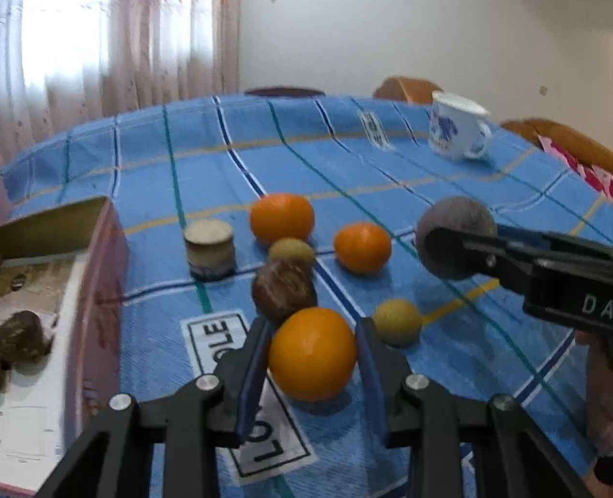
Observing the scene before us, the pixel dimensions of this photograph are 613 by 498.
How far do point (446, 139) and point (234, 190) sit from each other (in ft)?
1.137

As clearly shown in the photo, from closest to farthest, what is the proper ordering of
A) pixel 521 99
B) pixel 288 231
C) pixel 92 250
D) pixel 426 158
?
1. pixel 92 250
2. pixel 288 231
3. pixel 426 158
4. pixel 521 99

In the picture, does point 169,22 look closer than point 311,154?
No

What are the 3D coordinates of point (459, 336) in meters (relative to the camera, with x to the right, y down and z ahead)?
(0.091, 0.052, 0.154)

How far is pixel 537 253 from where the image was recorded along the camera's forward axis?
0.286 feet

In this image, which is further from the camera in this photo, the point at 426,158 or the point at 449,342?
the point at 426,158

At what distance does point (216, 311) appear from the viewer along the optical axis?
0.163 metres

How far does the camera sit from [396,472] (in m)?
0.095

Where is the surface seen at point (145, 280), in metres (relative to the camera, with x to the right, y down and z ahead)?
(-0.109, 0.021, 0.179)

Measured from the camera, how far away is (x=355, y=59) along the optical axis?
6.757ft

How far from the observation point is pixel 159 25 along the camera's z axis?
108.5 centimetres

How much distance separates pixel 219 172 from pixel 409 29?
247.9 cm

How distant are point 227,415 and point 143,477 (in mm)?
31

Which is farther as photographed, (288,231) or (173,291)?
(288,231)

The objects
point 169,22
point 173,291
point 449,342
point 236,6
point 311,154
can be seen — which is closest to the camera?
point 449,342

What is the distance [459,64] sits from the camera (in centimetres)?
193.5

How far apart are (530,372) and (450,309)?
71 millimetres

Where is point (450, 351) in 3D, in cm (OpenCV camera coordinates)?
(8.1, 5.8, 14.6)

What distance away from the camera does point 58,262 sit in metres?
0.179

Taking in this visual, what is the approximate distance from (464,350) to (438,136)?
15.39 inches

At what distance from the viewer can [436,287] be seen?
0.189m

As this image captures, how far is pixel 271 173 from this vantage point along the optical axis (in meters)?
0.317

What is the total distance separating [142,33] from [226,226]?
1.504 metres
